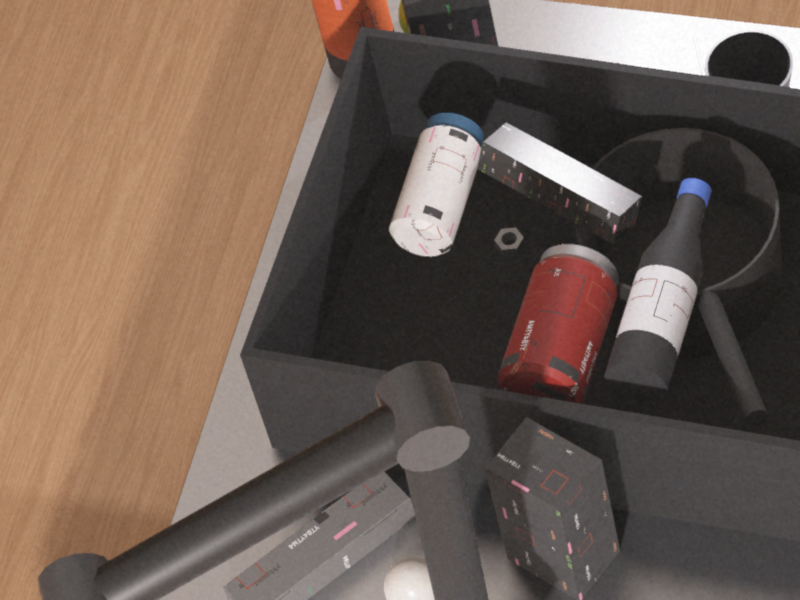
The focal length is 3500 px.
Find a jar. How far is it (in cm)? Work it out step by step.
Position in the image: (560, 325)
Endpoints: (519, 311), (602, 337)
Span in the image = √((602 - 519)² + (337 - 311)²) = 87 px
True span ≈ 8.2 cm
Distance = focal length · true span / span in the image = 3500 · 8.2 / 87 = 329.9 cm
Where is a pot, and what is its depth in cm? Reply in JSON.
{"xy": [724, 235], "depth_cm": 351.8}
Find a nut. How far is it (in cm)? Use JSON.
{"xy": [507, 236], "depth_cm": 355.4}
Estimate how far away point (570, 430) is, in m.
3.267
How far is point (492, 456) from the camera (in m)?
3.352
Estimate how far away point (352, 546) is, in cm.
335.5
